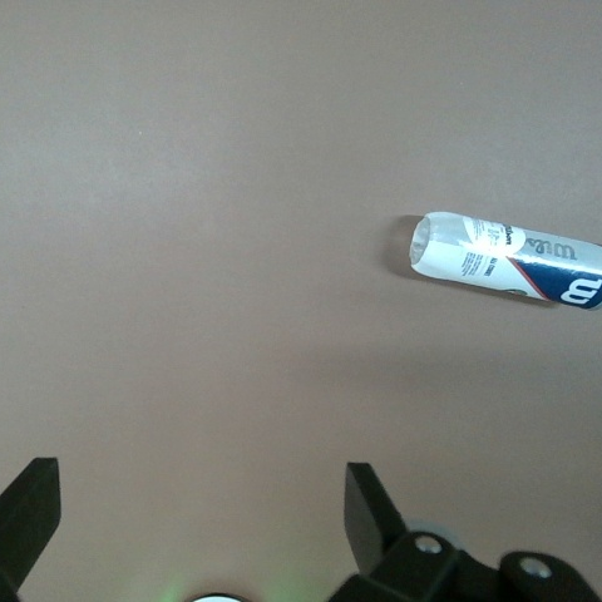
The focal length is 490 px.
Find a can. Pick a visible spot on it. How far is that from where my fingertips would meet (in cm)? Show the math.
Where the fingertips would meet: pixel (202, 490), depth ≈ 16.4 cm
Can: pixel (496, 256), depth ≈ 52.4 cm
Forward = object depth − fingertip depth = 52.4 − 16.4 = 36.0 cm
Right of the fingertips ≈ 29.5 cm
Down from the fingertips ≈ -11.6 cm
Straight-line distance = √(forward² + right² + down²) = √(36.0² + 29.5² + (-11.6)²) = 48.0 cm
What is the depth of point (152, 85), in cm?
58.2
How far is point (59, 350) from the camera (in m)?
0.65
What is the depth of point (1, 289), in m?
0.64
